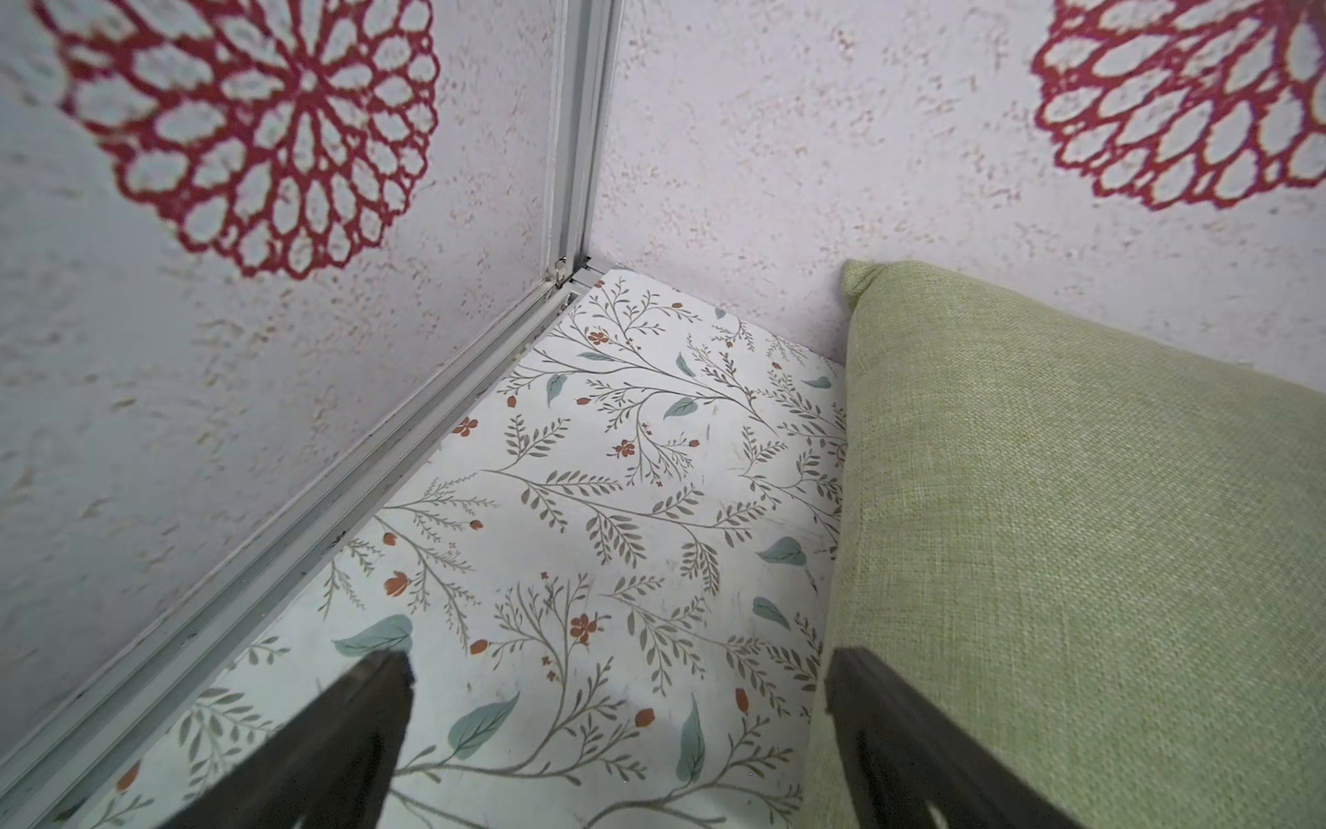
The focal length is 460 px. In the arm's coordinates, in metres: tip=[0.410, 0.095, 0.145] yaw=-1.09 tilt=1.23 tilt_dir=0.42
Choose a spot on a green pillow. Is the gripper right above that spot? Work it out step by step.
Green pillow: pixel (1075, 538)
Spot straight below the gripper: (574, 775)
Offset right in the picture ~ 0.171 m
Offset up in the picture ~ 0.056 m
Picture right, in the arm's axes = (cos(yaw), sin(yaw)) = (cos(-1.09), sin(-1.09)) = (0.462, -0.887)
Picture up, in the arm's axes = (-sin(yaw), cos(yaw)) = (0.887, 0.462)
Move = offset right * picture right + offset up * picture up = 0.171 * (0.462, -0.887) + 0.056 * (0.887, 0.462) = (0.129, -0.126) m
Target = tip + move = (0.410, 0.095) + (0.129, -0.126) = (0.539, -0.031) m
Length of the move = sqrt(0.129**2 + (-0.126)**2) = 0.180 m
Lined up (within 0.02 m)? 0.180 >= 0.02, so no
